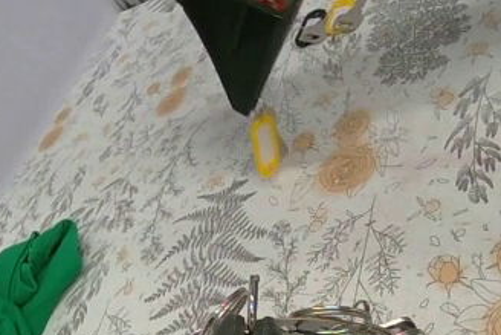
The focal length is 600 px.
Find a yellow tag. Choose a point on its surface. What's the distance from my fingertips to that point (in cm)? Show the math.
Where the fingertips would meet: pixel (246, 327), depth ≈ 14.9 cm
Yellow tag: pixel (266, 144), depth ≈ 43.5 cm
Ahead = object depth − fingertip depth = 43.5 − 14.9 = 28.6 cm
Right of the fingertips ≈ 0.7 cm
Down from the fingertips ≈ -9.7 cm
Straight-line distance = √(ahead² + right² + down²) = √(28.6² + 0.7² + (-9.7)²) = 30.2 cm
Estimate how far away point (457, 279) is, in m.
0.305
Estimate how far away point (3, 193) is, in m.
0.694
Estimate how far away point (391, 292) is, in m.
0.322
